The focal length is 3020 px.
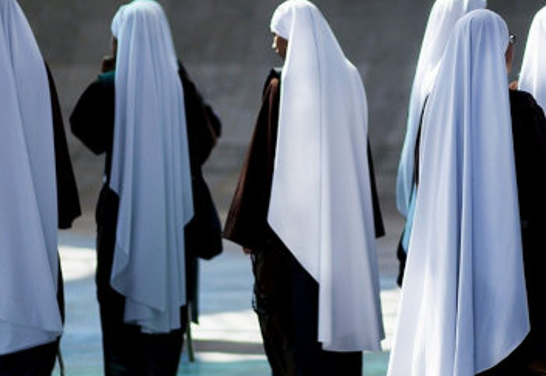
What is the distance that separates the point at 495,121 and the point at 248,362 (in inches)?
252

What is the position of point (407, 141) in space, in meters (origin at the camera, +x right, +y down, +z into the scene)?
(0.50, -0.17, 11.13)

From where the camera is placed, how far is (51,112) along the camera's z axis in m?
12.4

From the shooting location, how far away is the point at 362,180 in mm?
11636

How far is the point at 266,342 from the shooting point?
37.8 feet

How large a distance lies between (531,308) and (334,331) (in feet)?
7.31

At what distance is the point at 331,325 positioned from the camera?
1123 centimetres

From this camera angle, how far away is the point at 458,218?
9.11 metres

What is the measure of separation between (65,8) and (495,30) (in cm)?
2630

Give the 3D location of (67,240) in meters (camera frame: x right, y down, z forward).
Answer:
(-1.84, 0.47, 27.02)

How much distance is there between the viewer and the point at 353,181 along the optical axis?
1153cm

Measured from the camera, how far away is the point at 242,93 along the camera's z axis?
112 feet

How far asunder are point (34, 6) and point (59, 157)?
22834 mm

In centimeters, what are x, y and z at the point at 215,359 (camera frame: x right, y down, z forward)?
(-29, 88, 1545)

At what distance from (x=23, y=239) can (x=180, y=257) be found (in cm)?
108

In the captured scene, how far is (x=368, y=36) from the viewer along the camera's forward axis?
1326 inches

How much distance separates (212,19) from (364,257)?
75.3ft

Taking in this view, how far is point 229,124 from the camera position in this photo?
34.5 metres
